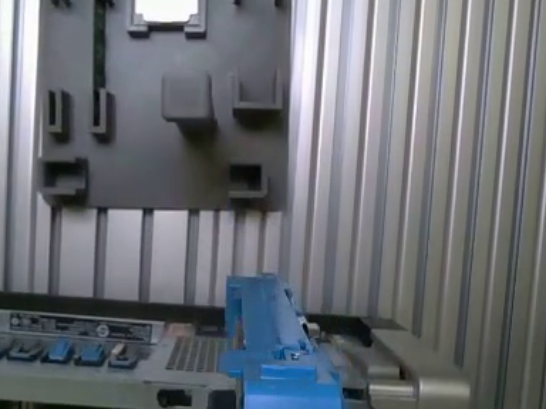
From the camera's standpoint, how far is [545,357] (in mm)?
498

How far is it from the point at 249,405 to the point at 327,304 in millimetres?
378

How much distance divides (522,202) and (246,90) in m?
0.254

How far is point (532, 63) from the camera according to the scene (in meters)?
0.507

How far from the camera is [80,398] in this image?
0.302 metres

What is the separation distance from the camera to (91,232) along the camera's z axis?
0.470 meters

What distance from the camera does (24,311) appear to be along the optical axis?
445 mm

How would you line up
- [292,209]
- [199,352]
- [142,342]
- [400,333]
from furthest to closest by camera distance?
[292,209], [142,342], [400,333], [199,352]

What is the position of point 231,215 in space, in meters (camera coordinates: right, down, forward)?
(-0.036, 0.010, 0.479)

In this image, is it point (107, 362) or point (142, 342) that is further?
point (142, 342)

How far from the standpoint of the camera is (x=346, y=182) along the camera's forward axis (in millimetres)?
488

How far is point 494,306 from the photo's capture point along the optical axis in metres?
0.494

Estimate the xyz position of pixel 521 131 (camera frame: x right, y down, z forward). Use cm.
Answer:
(21.1, -6.2, 50.3)

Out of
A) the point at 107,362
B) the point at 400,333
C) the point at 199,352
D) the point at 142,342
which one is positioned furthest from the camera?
the point at 142,342

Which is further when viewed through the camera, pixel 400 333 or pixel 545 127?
pixel 545 127

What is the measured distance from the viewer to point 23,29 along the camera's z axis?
468 millimetres

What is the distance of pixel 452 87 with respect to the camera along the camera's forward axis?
50.0 centimetres

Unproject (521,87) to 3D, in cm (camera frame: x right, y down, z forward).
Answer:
(21.1, -9.9, 50.5)

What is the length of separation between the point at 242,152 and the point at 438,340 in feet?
0.763

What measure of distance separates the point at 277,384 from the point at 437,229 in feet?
1.313

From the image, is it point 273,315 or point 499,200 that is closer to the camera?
point 273,315

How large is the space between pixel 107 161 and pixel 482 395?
0.380 metres

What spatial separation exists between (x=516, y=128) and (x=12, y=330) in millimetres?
459
